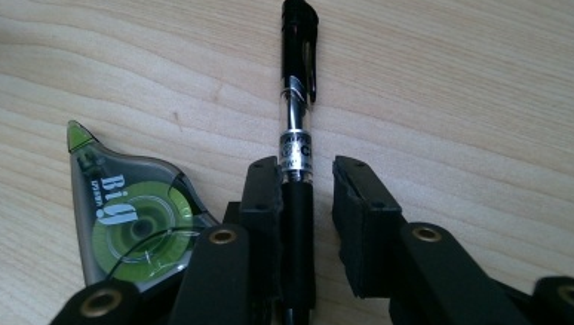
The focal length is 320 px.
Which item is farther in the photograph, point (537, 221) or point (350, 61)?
point (350, 61)

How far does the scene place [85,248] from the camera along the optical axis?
9.4cm

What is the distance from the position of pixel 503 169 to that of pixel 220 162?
106mm

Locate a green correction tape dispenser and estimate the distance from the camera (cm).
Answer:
(125, 212), 9.5 cm

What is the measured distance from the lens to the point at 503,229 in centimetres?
11.3

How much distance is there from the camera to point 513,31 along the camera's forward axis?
0.486 feet

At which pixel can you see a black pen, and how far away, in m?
(298, 123), 0.105 m

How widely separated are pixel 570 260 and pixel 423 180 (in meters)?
0.053

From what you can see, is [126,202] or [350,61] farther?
[350,61]

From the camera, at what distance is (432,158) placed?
0.123m

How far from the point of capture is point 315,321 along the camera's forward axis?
0.094m

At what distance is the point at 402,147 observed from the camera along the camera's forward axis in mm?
125

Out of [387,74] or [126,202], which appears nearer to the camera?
[126,202]

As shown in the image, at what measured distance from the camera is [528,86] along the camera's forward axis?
13.7 cm

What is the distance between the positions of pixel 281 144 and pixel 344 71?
0.180 ft

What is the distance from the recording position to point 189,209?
0.097 metres

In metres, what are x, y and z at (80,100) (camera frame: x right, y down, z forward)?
(-0.086, -0.026, 0.131)

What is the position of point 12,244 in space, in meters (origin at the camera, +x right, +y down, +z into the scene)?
(-0.095, 0.028, 0.108)

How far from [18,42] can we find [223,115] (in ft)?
0.344
